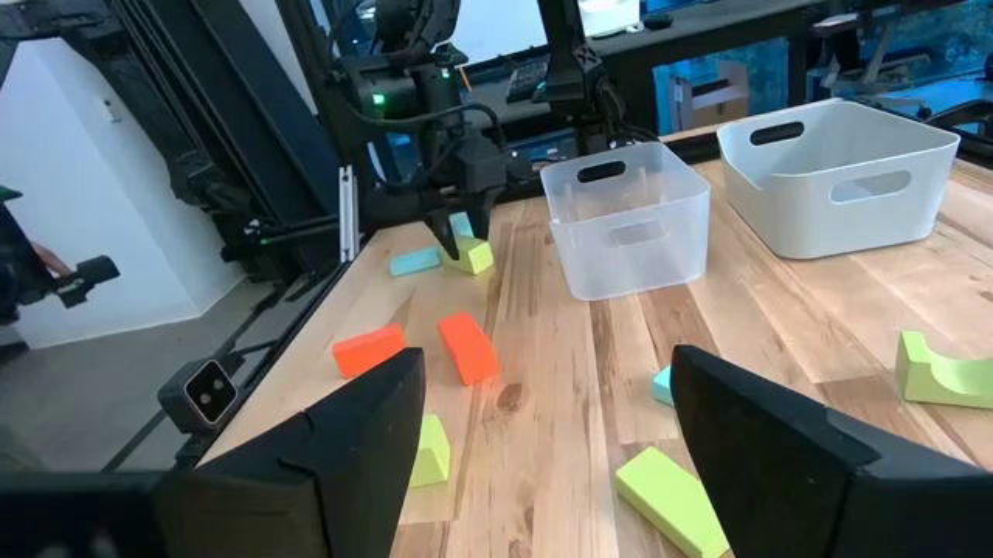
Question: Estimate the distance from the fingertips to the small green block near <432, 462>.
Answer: 23.1 cm

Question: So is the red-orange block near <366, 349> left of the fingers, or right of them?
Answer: left

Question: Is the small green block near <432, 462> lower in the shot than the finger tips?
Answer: yes

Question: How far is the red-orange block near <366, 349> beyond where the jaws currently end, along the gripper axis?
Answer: 29.4 cm

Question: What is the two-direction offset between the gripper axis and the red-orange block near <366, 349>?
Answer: left by 13.4 cm / down by 15.6 cm

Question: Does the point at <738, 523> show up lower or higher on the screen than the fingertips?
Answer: lower

